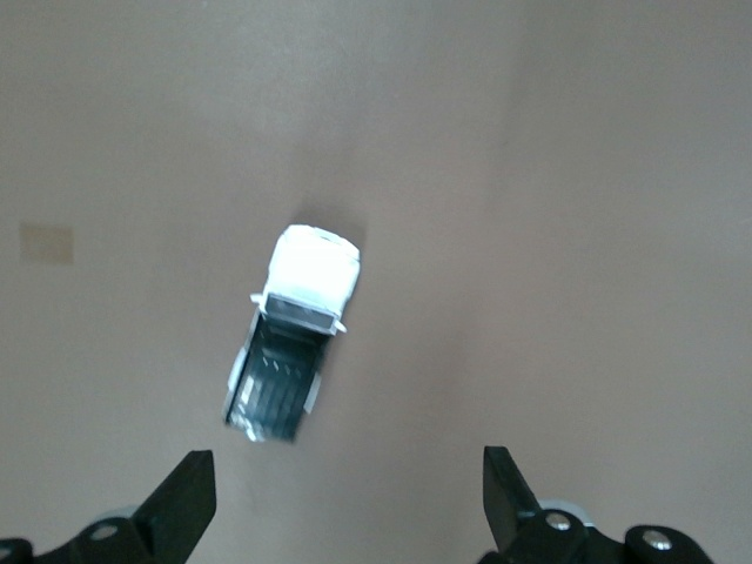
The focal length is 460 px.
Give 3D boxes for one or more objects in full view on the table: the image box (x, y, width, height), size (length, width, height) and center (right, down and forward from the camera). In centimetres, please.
- white toy pickup truck: [224, 224, 136, 218]; [12.5, 5.3, 4.3]; [-5.2, 2.9, 28.0] cm

